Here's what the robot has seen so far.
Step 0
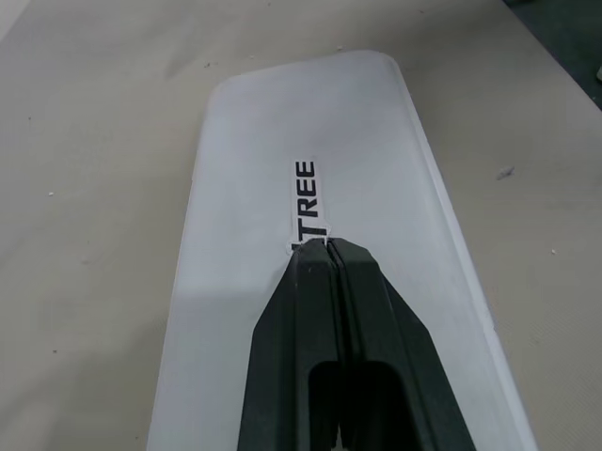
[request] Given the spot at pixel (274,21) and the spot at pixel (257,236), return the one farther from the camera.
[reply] Probably the spot at pixel (274,21).
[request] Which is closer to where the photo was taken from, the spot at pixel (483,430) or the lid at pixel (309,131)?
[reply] Going with the spot at pixel (483,430).
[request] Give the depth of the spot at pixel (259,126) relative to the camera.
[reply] It's about 0.15 m away.
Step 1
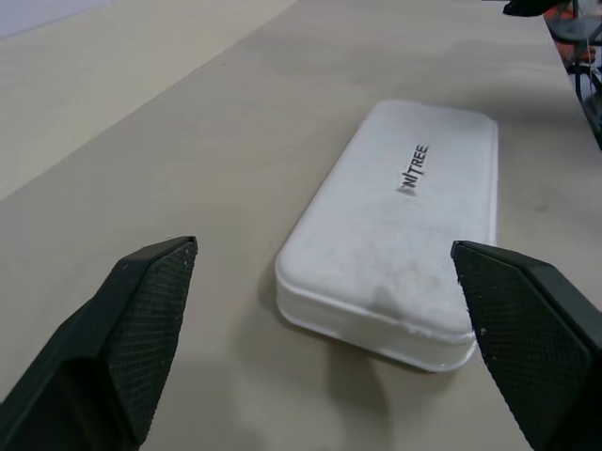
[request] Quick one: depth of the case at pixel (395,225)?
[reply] Its depth is about 0.17 m.
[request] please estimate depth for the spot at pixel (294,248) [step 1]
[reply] Roughly 0.16 m from the viewpoint.
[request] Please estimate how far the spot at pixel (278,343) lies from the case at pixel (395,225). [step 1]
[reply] Best guess: 0.07 m.
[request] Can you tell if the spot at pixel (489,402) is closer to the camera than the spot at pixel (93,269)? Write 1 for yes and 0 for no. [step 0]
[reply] 1
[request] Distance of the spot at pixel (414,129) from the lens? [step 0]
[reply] Around 0.14 m.
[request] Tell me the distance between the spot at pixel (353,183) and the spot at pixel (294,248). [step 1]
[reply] Best guess: 0.06 m.
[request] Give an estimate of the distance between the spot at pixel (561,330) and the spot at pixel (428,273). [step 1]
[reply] It's about 0.08 m.
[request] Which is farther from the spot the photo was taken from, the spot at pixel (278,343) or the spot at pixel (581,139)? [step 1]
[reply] The spot at pixel (581,139) is the more distant one.
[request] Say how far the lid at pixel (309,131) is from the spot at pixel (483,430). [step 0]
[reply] Just about 0.11 m.
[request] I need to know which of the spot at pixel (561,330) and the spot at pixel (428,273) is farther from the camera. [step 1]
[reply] It would be the spot at pixel (428,273).
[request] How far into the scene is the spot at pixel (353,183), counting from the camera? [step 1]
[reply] It's roughly 0.19 m from the lens.
